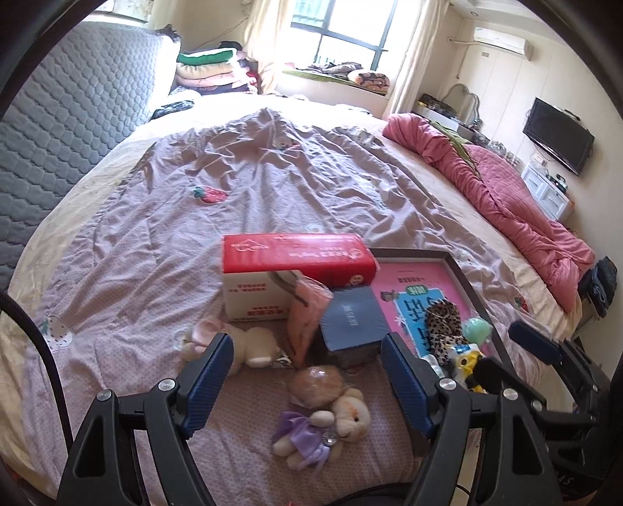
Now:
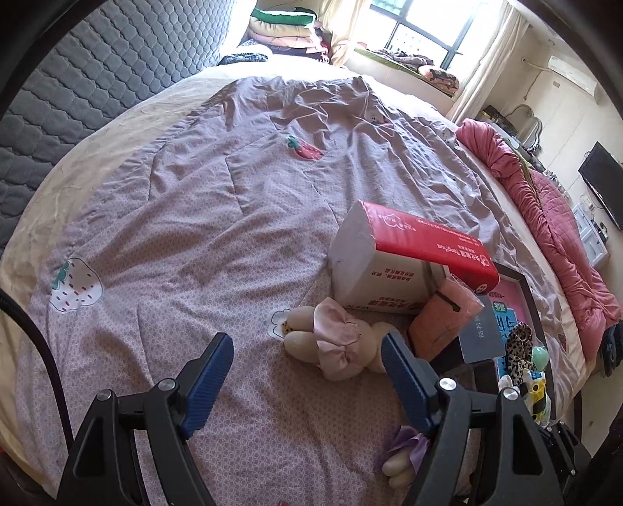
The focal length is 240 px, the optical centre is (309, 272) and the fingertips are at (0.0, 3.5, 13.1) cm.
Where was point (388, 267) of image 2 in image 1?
[239, 283]
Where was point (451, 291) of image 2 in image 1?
[301, 291]
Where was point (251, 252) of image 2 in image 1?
[163, 292]
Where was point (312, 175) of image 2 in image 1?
[215, 217]
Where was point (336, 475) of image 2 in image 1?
[238, 455]
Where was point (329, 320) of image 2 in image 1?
[206, 331]
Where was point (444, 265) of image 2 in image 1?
[294, 270]
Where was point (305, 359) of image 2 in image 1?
[196, 362]
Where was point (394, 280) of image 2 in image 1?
[253, 292]
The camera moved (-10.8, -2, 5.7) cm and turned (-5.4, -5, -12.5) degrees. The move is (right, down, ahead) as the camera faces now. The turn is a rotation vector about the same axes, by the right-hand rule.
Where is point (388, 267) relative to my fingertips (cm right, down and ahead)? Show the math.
Same point in image 1: (239, 283)
Lens distortion: small
Corrected for the turn = (239, 283) rotated by (5.4, 5, 12.5) degrees = (263, 248)
Disparity in x = 263 - 388 = -125 px
Pixels from centre = 263 - 309 = -46 px
Depth = (focal length × move right - pixels from centre × move ahead) / disparity = (240 × (-10.8) - (-46) × 5.7) / (-125) = (-2592 - (-262.2)) / (-125) = -2329.8 / (-125) = 18.6 cm
Right of the camera ≈ 6.4 cm
Down from the camera ≈ -0.4 cm
Offset = (right, down, depth) - fingertips = (6.4, -0.4, 18.6) - (0.0, 3.5, 13.1) = (6.4, -3.9, 5.5) cm
Between the fingers? no
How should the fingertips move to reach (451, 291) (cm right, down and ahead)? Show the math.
Same point in image 1: (301, 291)
Lens distortion: too large to triangulate
Depth ≈ 17.6 cm
Right of the camera ≈ 12.0 cm
Down from the camera ≈ 1.6 cm
Offset = (right, down, depth) - fingertips = (12.0, 1.6, 17.6) - (0.0, 3.5, 13.1) = (12.0, -1.9, 4.5) cm
Between the fingers? no
